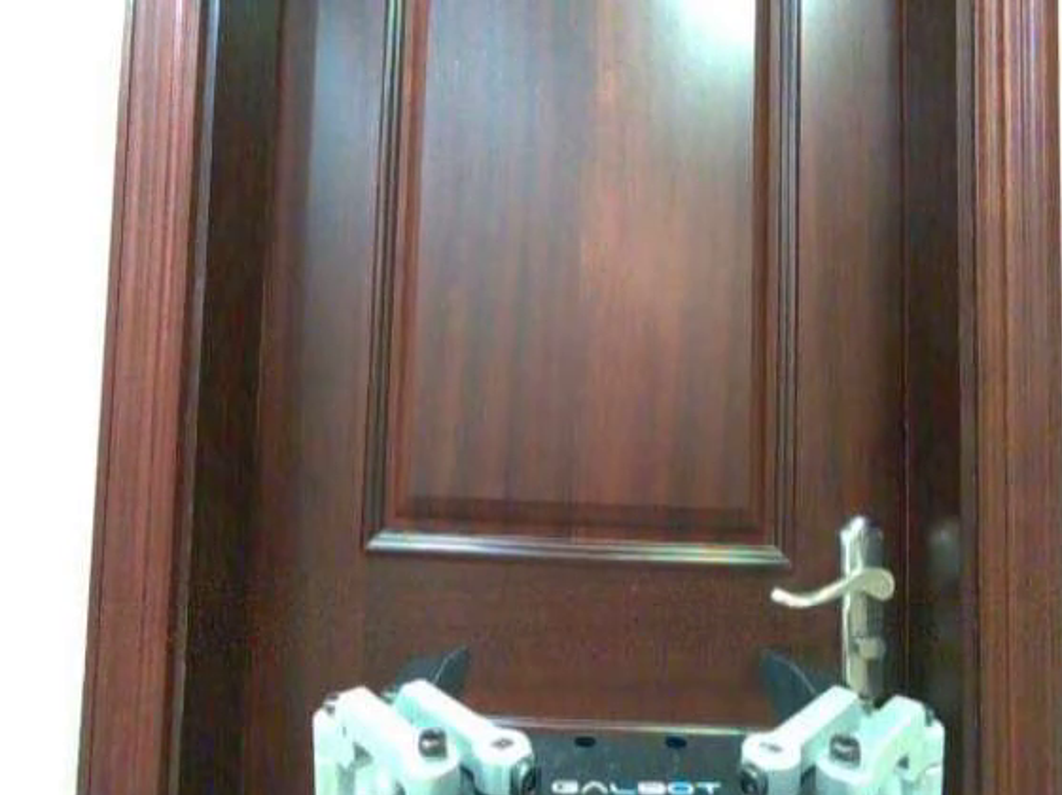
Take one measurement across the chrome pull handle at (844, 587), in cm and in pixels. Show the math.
Actual size ≈ 11.8 cm
Edge pixels: (771, 596), (895, 581)
Apparent size = sqrt((895 - 771)^2 + (596 - 581)^2) = 125 px
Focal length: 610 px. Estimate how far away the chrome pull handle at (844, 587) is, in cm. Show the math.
Distance = focal length * actual size / apparent size = 610 * 11.8 / 125 = 57.6 cm
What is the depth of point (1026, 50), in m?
0.531
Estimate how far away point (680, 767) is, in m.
0.132
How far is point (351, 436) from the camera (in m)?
0.634
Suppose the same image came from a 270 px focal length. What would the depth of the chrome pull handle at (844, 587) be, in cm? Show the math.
Distance = focal length * actual size / apparent size = 270 * 11.8 / 125 = 25.5 cm
